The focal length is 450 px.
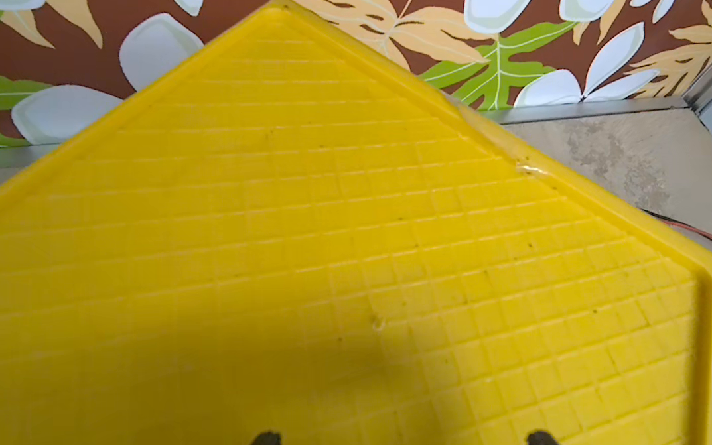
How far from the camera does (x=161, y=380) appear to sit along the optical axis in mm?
107

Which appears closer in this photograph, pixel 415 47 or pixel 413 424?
pixel 413 424

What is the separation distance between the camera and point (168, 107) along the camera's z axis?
0.147 meters

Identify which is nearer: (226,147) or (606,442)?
(606,442)

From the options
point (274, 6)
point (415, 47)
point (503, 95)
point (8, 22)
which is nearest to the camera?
point (274, 6)

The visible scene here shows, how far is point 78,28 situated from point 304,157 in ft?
0.961

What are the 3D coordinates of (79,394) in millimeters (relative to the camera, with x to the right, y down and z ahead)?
(-57, 34, 103)

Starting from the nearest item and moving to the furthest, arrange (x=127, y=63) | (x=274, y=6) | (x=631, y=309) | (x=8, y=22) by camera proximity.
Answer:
1. (x=631, y=309)
2. (x=274, y=6)
3. (x=8, y=22)
4. (x=127, y=63)

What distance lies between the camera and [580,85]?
0.550 meters

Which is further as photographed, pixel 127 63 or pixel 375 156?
pixel 127 63

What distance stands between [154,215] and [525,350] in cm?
10.8

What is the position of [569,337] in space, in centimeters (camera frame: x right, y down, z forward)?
(6.4, 3.2, 12.7)

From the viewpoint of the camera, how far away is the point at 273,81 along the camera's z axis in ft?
0.529

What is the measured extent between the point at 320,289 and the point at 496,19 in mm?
396

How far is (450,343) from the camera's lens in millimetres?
121

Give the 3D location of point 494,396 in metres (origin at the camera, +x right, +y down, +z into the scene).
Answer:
(0.037, 0.043, 0.116)

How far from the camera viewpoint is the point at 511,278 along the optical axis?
135mm

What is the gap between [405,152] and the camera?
0.154 m

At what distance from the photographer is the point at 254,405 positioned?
10.8 cm

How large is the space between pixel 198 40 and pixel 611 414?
0.373 meters

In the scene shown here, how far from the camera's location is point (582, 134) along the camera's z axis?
518 mm

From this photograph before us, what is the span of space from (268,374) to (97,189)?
6.6cm

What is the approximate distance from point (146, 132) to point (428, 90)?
9.6 centimetres
